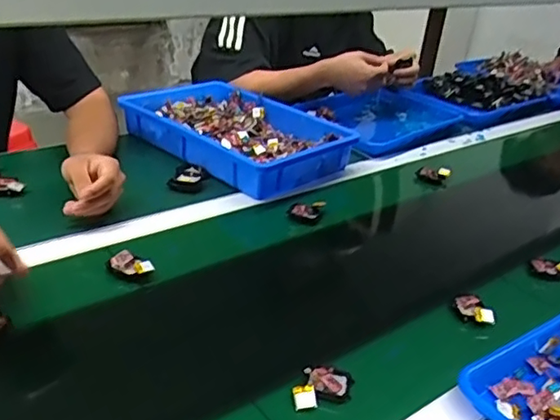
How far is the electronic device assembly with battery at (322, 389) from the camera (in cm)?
56.9
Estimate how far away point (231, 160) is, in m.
1.003
